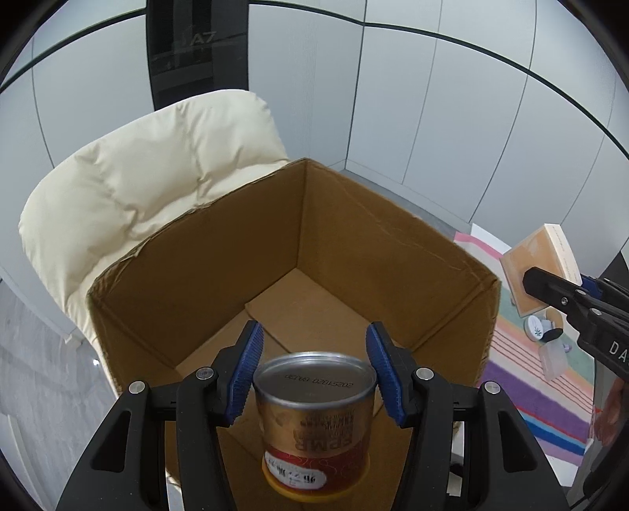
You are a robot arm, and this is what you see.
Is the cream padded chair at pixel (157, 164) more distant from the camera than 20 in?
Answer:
No
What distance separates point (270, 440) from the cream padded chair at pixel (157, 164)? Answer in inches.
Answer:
15.9 in
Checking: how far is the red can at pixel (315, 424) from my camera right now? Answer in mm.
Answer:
69 mm
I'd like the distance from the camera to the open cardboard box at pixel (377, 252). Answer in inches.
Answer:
11.9 in
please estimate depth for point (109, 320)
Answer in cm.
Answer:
16.5 cm
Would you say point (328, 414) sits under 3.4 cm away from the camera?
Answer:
No
